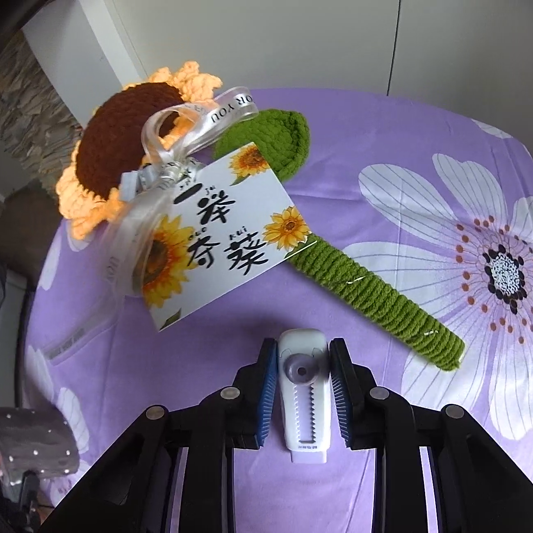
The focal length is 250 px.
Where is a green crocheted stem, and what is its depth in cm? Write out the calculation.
Pixel: (372, 297)
Endpoints: (368, 318), (391, 286)
Size in the image = √((391 - 368)² + (318 - 286)²) = 39 px
True size ≈ 2.1 cm
Depth = focal length · true size / size in the image = 250 · 2.1 / 39 = 13.5 cm
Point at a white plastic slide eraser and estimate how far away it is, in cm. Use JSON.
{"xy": [304, 374], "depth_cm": 11.2}
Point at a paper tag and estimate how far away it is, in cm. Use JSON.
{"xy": [233, 222], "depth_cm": 14.0}
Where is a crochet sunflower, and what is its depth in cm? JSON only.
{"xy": [110, 149], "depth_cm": 13.9}
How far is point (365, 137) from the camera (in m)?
0.20
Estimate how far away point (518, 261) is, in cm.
15.0
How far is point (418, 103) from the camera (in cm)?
21.6
